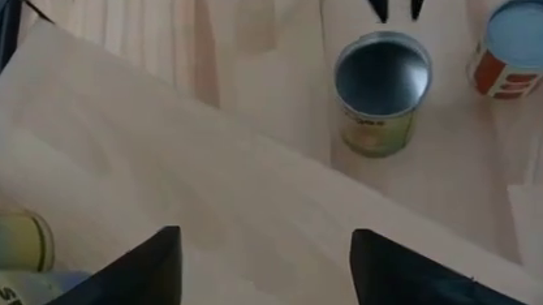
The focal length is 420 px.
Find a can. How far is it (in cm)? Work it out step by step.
Position in the image: (383, 65)
Endpoints: (337, 94), (426, 94)
Span in the image = 426 − 337 = 89 px
True span ≈ 5.9 cm
Distance from the camera = focal length × true span / span in the image = 420 × 5.9 / 89 = 27.8 cm
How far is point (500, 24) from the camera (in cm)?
33.1
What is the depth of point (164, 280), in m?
0.083
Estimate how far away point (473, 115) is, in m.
0.368
